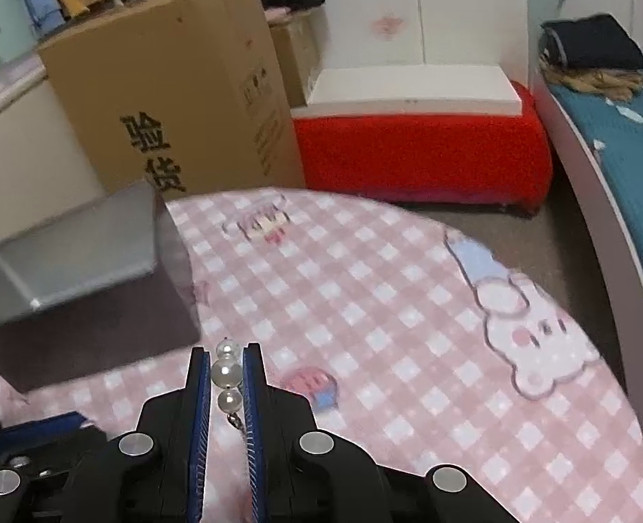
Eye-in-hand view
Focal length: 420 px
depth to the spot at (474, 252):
27.2 centimeters
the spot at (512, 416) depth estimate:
19.1 centimeters
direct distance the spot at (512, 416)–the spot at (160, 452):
18.0 centimeters
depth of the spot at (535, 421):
18.6 centimeters
